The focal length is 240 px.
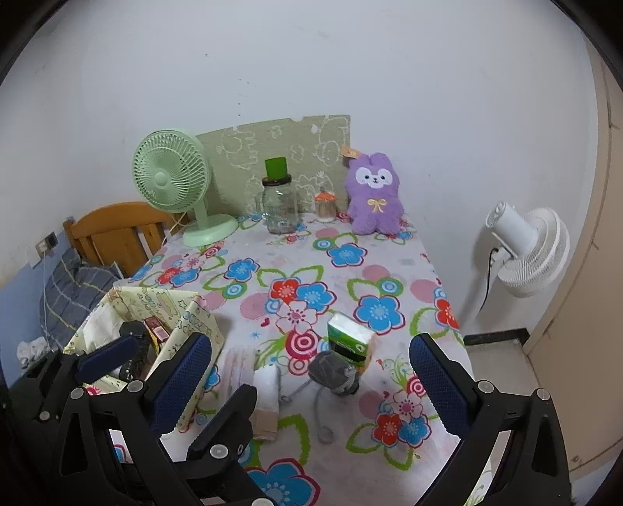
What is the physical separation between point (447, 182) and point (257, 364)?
672 mm

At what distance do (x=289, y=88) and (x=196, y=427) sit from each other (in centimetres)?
72.2

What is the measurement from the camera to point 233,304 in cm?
39.4

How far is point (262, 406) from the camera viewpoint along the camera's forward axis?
0.763 ft

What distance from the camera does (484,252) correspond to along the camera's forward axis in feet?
2.265

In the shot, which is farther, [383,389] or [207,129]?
[207,129]

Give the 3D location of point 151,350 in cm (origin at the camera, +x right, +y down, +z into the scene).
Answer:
(-22.2, 11.7, 26.8)

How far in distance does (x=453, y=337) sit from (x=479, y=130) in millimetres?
598

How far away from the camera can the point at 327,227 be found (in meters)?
0.606

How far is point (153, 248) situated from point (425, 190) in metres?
0.995

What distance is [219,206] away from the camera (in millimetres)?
723

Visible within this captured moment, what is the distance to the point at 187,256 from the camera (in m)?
0.554

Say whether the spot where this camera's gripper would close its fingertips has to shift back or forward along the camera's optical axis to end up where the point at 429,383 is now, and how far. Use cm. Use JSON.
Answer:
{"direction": "back", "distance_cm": 4.6}

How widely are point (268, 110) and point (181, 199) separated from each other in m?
0.329

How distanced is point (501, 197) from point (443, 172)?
243 mm

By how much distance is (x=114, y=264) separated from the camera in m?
0.860

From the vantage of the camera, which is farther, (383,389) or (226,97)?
(226,97)

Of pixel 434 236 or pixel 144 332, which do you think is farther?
pixel 434 236

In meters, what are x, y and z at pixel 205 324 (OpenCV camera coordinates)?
(-0.132, 0.073, 0.278)

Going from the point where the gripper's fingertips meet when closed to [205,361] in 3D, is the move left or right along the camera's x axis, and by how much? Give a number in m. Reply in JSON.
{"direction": "left", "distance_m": 0.050}

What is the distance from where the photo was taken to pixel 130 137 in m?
0.581

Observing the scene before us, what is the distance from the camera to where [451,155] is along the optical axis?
0.542 metres

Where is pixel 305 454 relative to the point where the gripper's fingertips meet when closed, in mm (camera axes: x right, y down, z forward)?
(-6, 159, 63)

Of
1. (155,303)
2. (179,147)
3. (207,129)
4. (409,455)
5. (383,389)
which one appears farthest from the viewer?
(207,129)

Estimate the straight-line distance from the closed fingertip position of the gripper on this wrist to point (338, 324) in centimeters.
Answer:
12.9

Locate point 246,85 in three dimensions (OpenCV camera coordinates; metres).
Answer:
(-0.172, -0.492, 0.499)

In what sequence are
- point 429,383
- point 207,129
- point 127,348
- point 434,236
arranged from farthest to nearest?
point 434,236
point 207,129
point 127,348
point 429,383
